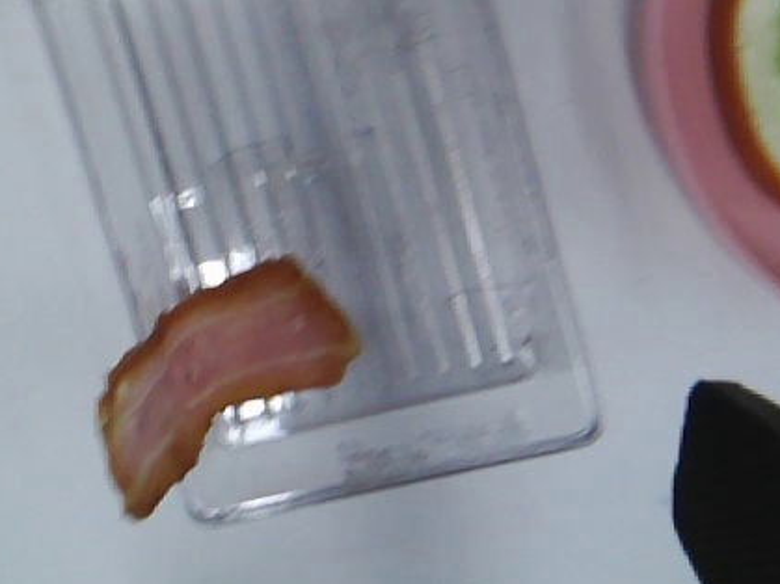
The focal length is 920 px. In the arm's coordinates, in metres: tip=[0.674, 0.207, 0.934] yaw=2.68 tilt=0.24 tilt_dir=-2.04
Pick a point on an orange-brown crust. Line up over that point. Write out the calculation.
Orange-brown crust: pixel (276, 278)
Where the gripper would land: (295, 227)
Offset right in the picture ≈ -0.006 m
Offset up in the picture ≈ -0.017 m
Picture right, in the arm's axes = (cos(yaw), sin(yaw)) = (cos(2.68), sin(2.68)) = (-0.895, 0.445)
Picture up, in the arm's axes = (-sin(yaw), cos(yaw)) = (-0.445, -0.895)
Move = offset right × picture right + offset up × picture up = -0.006 × (-0.895, 0.445) + (-0.017) × (-0.445, -0.895) = (0.013, 0.013) m
New position = tip + move = (0.674, 0.207) + (0.013, 0.013) = (0.687, 0.220) m
Distance to move = √(0.013² + 0.013²) = 0.018 m
Lined up before moving (within 0.02 m)? 0.018 < 0.02, so yes
